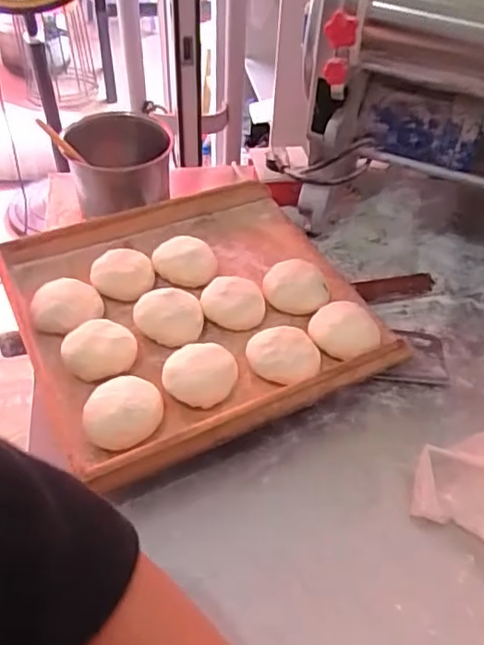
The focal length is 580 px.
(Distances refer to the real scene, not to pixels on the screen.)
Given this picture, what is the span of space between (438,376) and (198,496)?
1.068 ft

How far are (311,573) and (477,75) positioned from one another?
0.58 meters

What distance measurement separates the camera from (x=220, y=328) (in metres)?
0.69

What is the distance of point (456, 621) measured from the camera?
1.639 ft

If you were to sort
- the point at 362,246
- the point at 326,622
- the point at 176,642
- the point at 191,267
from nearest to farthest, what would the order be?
the point at 176,642, the point at 326,622, the point at 191,267, the point at 362,246

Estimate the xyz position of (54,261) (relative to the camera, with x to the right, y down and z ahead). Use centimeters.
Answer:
(-23.8, -7.6, 74.8)

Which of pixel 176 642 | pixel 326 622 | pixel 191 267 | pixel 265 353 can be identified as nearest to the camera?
pixel 176 642

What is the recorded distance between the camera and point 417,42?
26.31 inches

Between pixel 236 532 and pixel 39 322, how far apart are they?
31.8 centimetres

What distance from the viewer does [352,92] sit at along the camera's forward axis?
0.76 m

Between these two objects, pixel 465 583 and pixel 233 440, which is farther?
pixel 233 440

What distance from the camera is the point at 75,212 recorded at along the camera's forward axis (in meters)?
0.91

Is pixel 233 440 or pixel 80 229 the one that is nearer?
pixel 233 440

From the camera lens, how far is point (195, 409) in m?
0.61

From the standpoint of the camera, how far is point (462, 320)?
2.541 feet

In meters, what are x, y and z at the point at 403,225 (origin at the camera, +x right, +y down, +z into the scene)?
(0.233, -0.138, 0.832)

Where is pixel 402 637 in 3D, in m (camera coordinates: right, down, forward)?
(0.141, 0.278, 0.491)

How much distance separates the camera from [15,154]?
2260 mm

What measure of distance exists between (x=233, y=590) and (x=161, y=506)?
0.345 feet

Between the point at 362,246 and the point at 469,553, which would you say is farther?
the point at 362,246

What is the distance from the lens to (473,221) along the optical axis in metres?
0.98

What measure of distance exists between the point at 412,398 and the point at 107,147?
1.884ft

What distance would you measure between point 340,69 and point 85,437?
49.4cm
